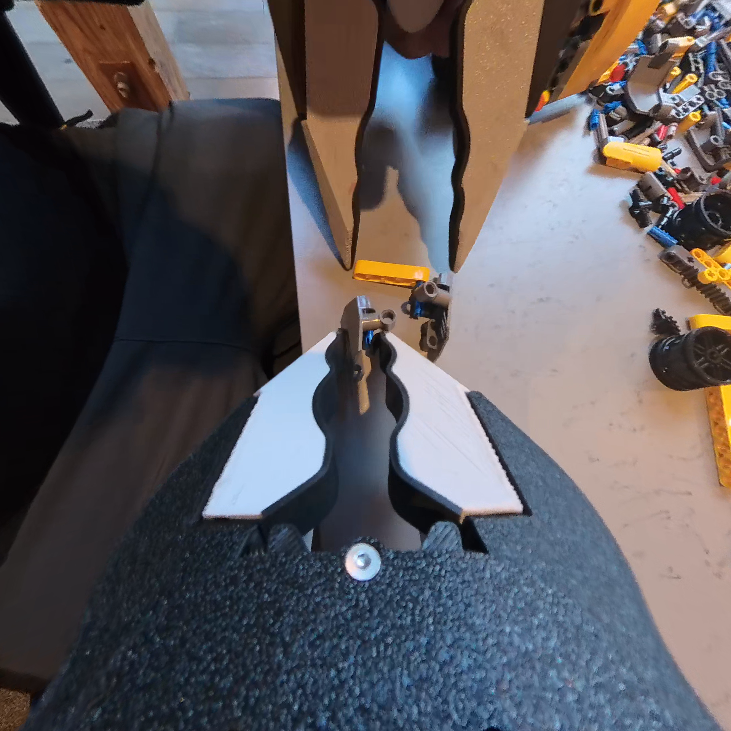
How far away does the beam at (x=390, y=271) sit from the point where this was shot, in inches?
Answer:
6.3 in
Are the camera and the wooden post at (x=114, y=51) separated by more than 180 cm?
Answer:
no
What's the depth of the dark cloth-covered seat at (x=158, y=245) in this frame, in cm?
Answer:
24.1 cm
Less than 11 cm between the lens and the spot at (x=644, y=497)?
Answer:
no
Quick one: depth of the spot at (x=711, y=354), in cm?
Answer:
15.4 cm
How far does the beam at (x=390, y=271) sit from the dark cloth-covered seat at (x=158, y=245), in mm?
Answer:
198 mm
